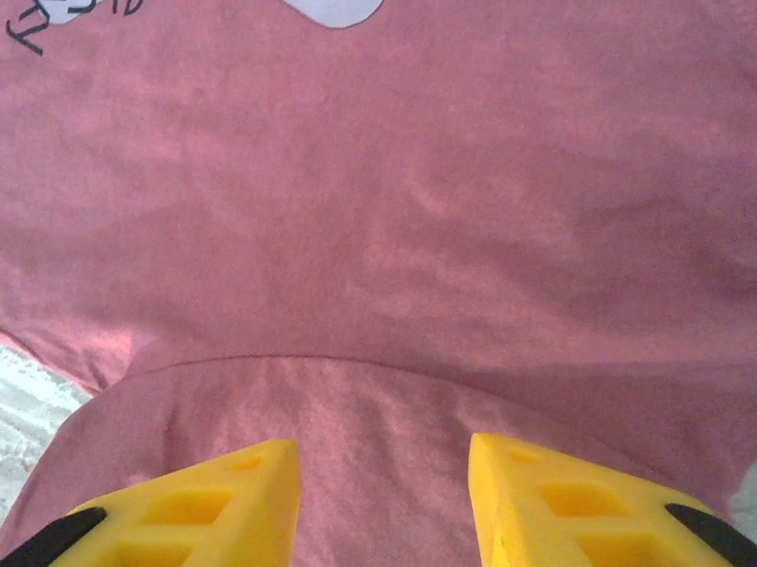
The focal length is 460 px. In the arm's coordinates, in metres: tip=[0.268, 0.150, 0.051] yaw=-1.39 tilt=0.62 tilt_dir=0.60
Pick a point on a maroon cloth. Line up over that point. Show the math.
Maroon cloth: pixel (432, 223)
Where the gripper would land: (420, 426)
Error right in the image ≈ 0.005 m
Error up in the image ≈ 0.056 m
Image right, in the arm's axes = (cos(yaw), sin(yaw)) = (cos(-1.39), sin(-1.39)) = (0.180, -0.984)
Image up, in the arm's axes = (-sin(yaw), cos(yaw)) = (0.984, 0.180)
Move = error right × image right + error up × image up = 0.005 × (0.180, -0.984) + 0.056 × (0.984, 0.180) = (0.056, 0.005) m
Goal = tip + move = (0.268, 0.150) + (0.056, 0.005) = (0.324, 0.155) m
Distance to move = √(0.056² + 0.005²) = 0.056 m
Lined up to begin with (within 0.02 m)? 0.056 ≥ 0.02, so no
